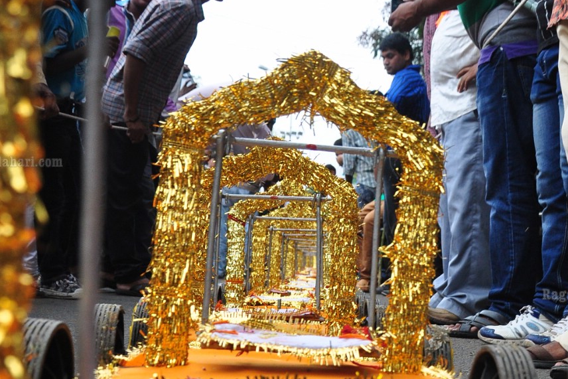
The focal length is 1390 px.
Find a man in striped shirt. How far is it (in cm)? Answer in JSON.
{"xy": [497, 51], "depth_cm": 499.2}
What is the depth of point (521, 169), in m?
5.130
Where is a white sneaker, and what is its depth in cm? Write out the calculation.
Location: (521, 328)
Opposite edges: (480, 334), (553, 323)
Size in pixels = √((553 − 480)² + (334 − 323)²) = 74 px
Physical size ≈ 25.8 cm
Depth = focal length × physical size / size in pixels = 1390 × 25.8 / 74 = 484.6 cm
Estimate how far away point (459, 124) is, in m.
5.744
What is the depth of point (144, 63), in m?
5.396
